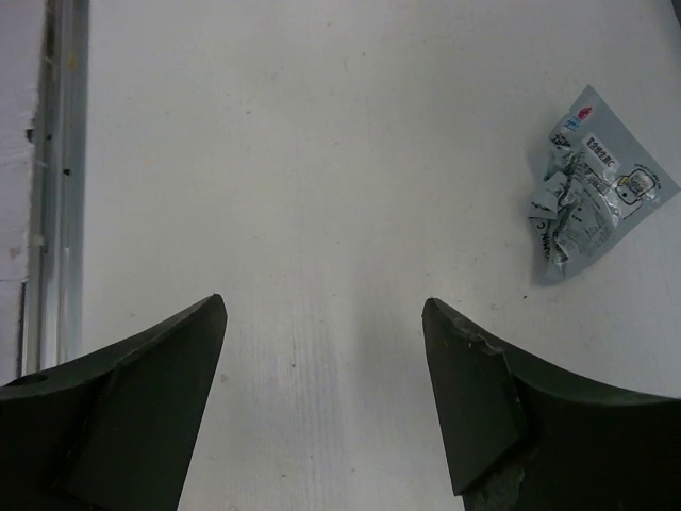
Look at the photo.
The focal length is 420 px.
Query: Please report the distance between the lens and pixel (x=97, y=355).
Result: 92 mm.
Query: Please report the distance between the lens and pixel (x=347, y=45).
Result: 301 mm.
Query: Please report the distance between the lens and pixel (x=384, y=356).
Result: 258 mm.
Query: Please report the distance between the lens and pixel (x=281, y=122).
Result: 298 mm.
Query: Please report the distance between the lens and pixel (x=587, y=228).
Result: 242 mm.
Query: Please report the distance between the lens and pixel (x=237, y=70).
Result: 311 mm.
